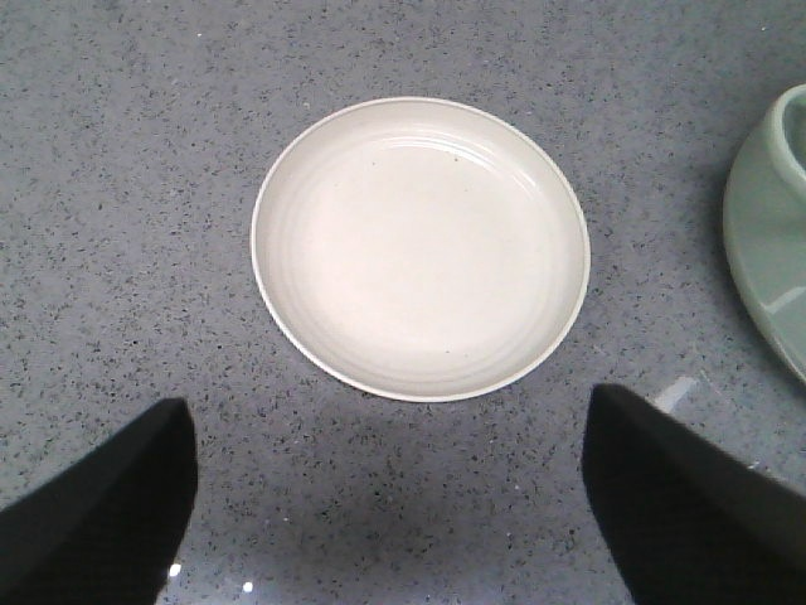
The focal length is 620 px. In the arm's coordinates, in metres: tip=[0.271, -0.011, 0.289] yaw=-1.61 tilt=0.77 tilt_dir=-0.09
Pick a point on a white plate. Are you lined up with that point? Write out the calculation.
White plate: at (421, 248)
Where the gripper would land if lowered straight down: (356, 495)
Error right in the image: about 0.036 m
Error up in the image: about 0.141 m
Image right, in the arm's axes = (cos(yaw), sin(yaw)) = (cos(-1.61), sin(-1.61)) = (-0.039, -0.999)
Image up, in the arm's axes = (-sin(yaw), cos(yaw)) = (0.999, -0.039)
Move = error right * image right + error up * image up = 0.036 * (-0.039, -0.999) + 0.141 * (0.999, -0.039) = (0.139, -0.041) m
Goal = tip + move = (0.271, -0.011) + (0.139, -0.041) = (0.410, -0.052) m
Distance to move = sqrt(0.139^2 + (-0.041)^2) = 0.145 m
Lined up (within 0.02 m)? 0.145 >= 0.02, so no
